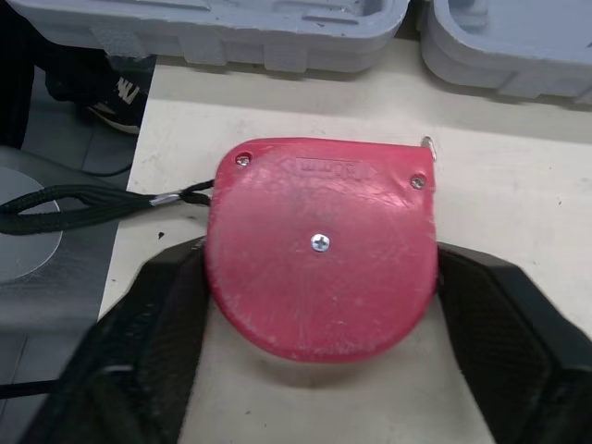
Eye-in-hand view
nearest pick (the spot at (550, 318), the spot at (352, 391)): the spot at (550, 318)
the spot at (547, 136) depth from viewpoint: 0.12 m
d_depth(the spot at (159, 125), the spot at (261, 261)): 0.03 m
